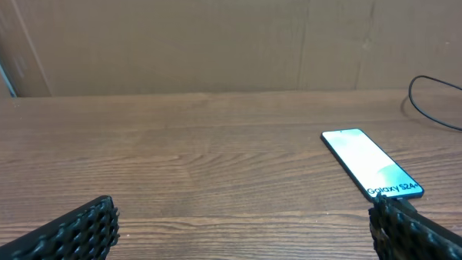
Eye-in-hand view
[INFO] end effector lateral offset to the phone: right 19.5 centimeters
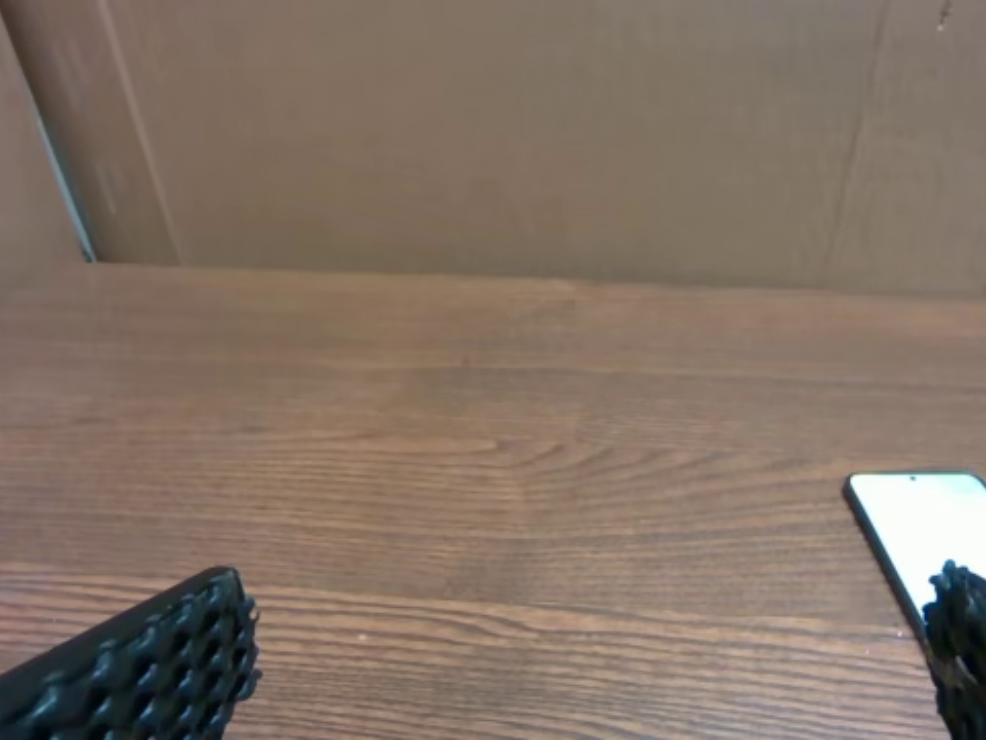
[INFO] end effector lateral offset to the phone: right 18.2 centimeters
